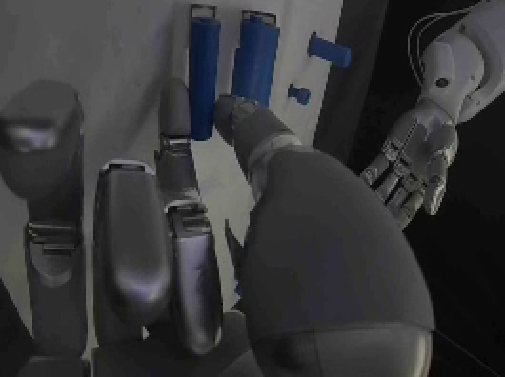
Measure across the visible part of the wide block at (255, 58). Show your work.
Physical size ≈ 2.8 cm
Opposite edges: (234, 55), (276, 62)
Apparent size = √((276 − 234)² + (62 − 55)²) = 43 px
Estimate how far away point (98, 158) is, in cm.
12.5
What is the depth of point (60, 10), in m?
0.09
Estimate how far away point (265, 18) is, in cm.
16.3
